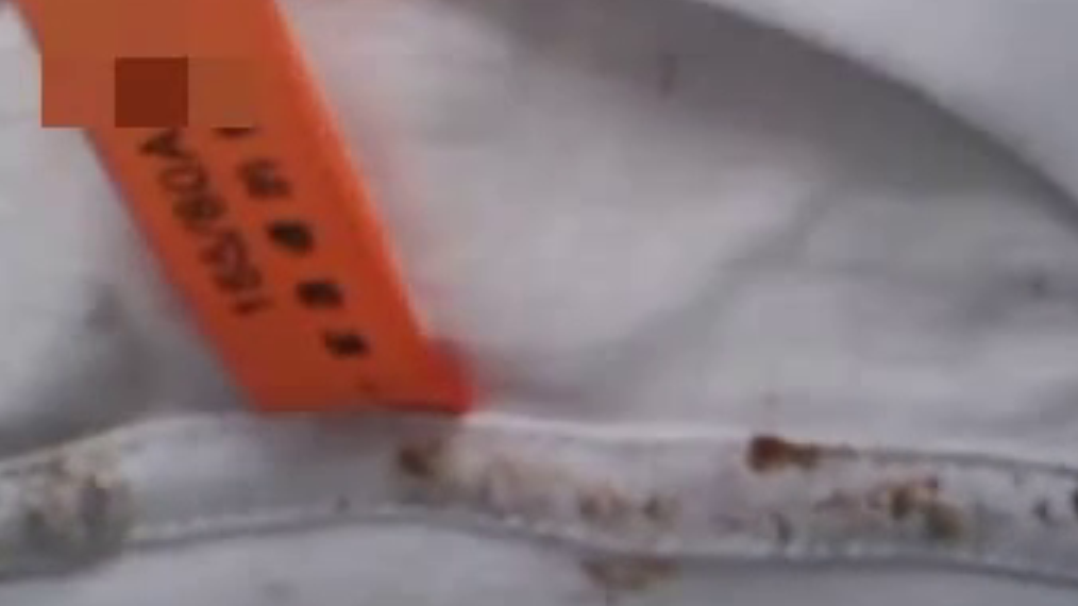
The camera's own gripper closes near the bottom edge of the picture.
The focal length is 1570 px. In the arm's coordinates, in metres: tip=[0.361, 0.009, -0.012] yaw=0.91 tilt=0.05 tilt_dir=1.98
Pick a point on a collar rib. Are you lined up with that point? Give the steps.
Collar rib: at (562, 521)
Spot straight below the gripper: (544, 580)
Gap right in the image ≈ 0.002 m
Gap up in the image ≈ 0.009 m
Image right, in the arm's axes = (cos(yaw), sin(yaw)) = (cos(0.91), sin(0.91)) = (0.614, 0.790)
Image up, in the arm's axes = (-sin(yaw), cos(yaw)) = (-0.790, 0.614)
Move = gap right * image right + gap up * image up = 0.002 * (0.614, 0.790) + 0.009 * (-0.790, 0.614) = (-0.006, 0.007) m
Goal = tip + move = (0.361, 0.009) + (-0.006, 0.007) = (0.355, 0.016) m
Distance to move = sqrt((-0.006)^2 + 0.007^2) = 0.009 m
Lined up (within 0.02 m)? 0.009 < 0.02, so yes
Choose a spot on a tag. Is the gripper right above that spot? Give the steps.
Tag: at (208, 135)
Spot straight below the gripper: (544, 580)
Gap right in the image ≈ -0.020 m
Gap up in the image ≈ 0.040 m
Image right, in the arm's axes = (cos(yaw), sin(yaw)) = (cos(0.91), sin(0.91)) = (0.614, 0.790)
Image up, in the arm's axes = (-sin(yaw), cos(yaw)) = (-0.790, 0.614)
Move = gap right * image right + gap up * image up = -0.020 * (0.614, 0.790) + 0.040 * (-0.790, 0.614) = (-0.044, 0.009) m
Goal = tip + move = (0.361, 0.009) + (-0.044, 0.009) = (0.317, 0.018) m
Distance to move = sqrt((-0.044)^2 + 0.009^2) = 0.045 m
Lined up (within 0.02 m)? 0.045 >= 0.02, so no
